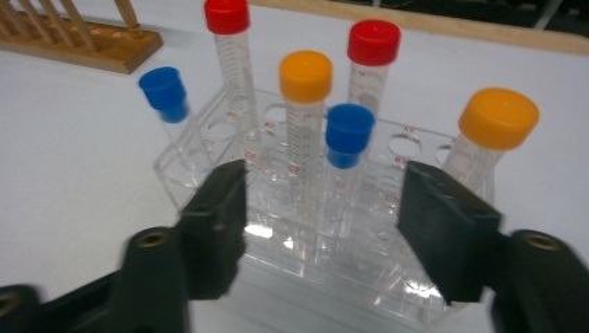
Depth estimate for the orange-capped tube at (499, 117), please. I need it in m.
About 0.094 m from the camera.
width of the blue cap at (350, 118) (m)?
0.014 m, roughly.
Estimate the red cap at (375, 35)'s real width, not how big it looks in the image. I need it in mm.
19 mm wide.
